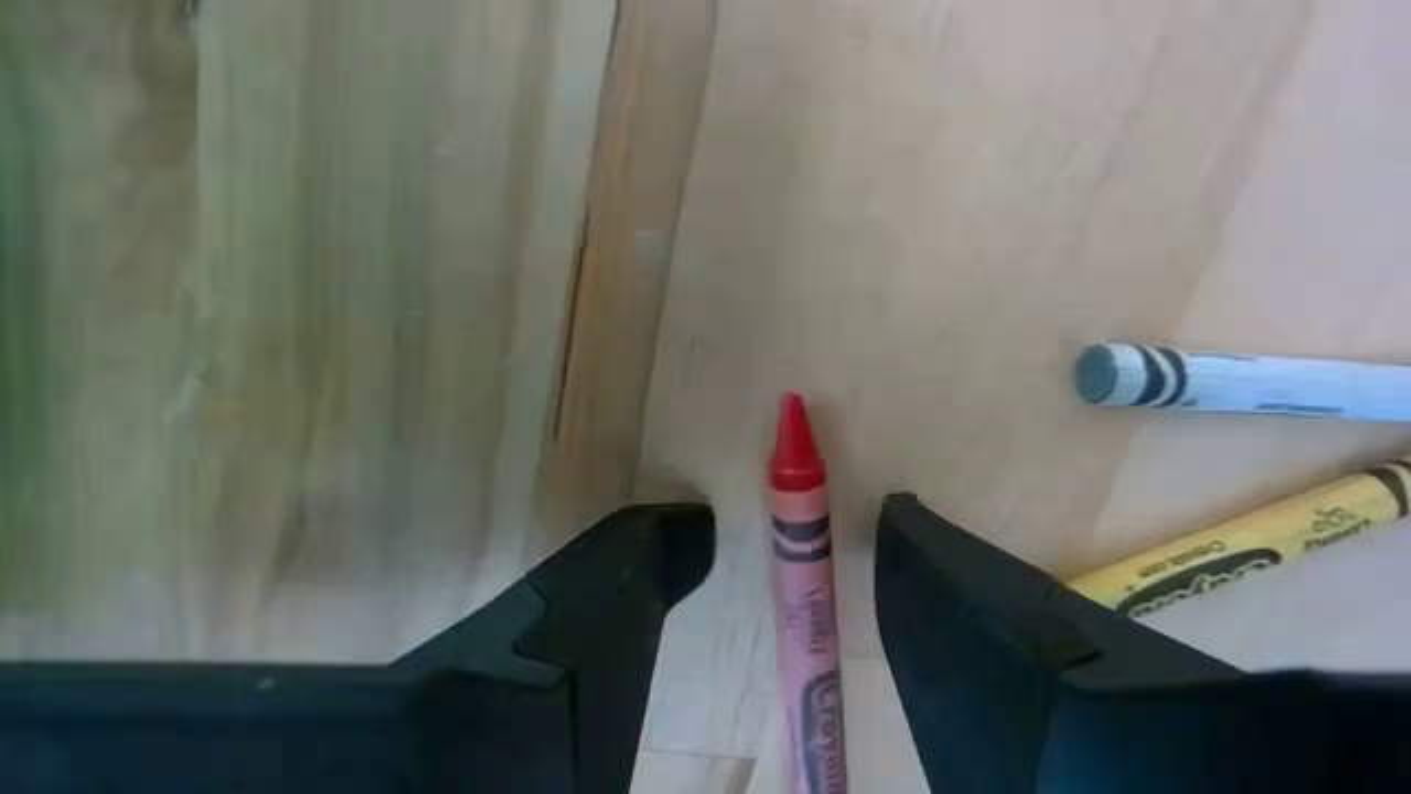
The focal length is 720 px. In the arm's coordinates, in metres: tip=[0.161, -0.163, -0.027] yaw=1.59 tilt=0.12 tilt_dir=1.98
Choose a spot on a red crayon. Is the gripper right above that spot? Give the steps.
Red crayon: pixel (799, 596)
Spot straight below the gripper: (776, 527)
Gap right in the picture ≈ -0.001 m
Gap up in the picture ≈ -0.001 m
Picture right, in the arm's axes = (cos(yaw), sin(yaw)) = (cos(1.59), sin(1.59)) = (-0.019, 1.000)
Picture up, in the arm's axes = (-sin(yaw), cos(yaw)) = (-1.000, -0.019)
Move = gap right × picture right + gap up × picture up = -0.001 × (-0.019, 1.000) + (-0.001) × (-1.000, -0.019) = (0.001, -0.001) m
Target = tip + move = (0.161, -0.163) + (0.001, -0.001) = (0.162, -0.164) m
Distance to move = √(0.001² + (-0.001)²) = 0.001 m
Lined up (within 0.02 m)? 0.001 < 0.02, so yes
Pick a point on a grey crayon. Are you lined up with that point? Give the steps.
Grey crayon: pixel (1246, 382)
Spot straight below the gripper: (776, 527)
Gap right in the picture ≈ 0.058 m
Gap up in the picture ≈ 0.027 m
Picture right, in the arm's axes = (cos(yaw), sin(yaw)) = (cos(1.59), sin(1.59)) = (-0.019, 1.000)
Picture up, in the arm's axes = (-sin(yaw), cos(yaw)) = (-1.000, -0.019)
Move = gap right × picture right + gap up × picture up = 0.058 × (-0.019, 1.000) + 0.027 × (-1.000, -0.019) = (-0.028, 0.057) m
Target = tip + move = (0.161, -0.163) + (-0.028, 0.057) = (0.133, -0.106) m
Distance to move = √((-0.028)² + 0.057²) = 0.064 m
Lined up (within 0.02 m)? 0.064 ≥ 0.02, so no
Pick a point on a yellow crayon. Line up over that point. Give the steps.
Yellow crayon: pixel (1246, 548)
Spot straight below the gripper: (776, 527)
Gap right in the picture ≈ 0.064 m
Gap up in the picture ≈ 0.002 m
Picture right, in the arm's axes = (cos(yaw), sin(yaw)) = (cos(1.59), sin(1.59)) = (-0.019, 1.000)
Picture up, in the arm's axes = (-sin(yaw), cos(yaw)) = (-1.000, -0.019)
Move = gap right × picture right + gap up × picture up = 0.064 × (-0.019, 1.000) + 0.002 × (-1.000, -0.019) = (-0.003, 0.064) m
Target = tip + move = (0.161, -0.163) + (-0.003, 0.064) = (0.158, -0.099) m
Distance to move = √((-0.003)² + 0.064²) = 0.064 m
Already lined up (within 0.02 m)? 0.064 ≥ 0.02, so no
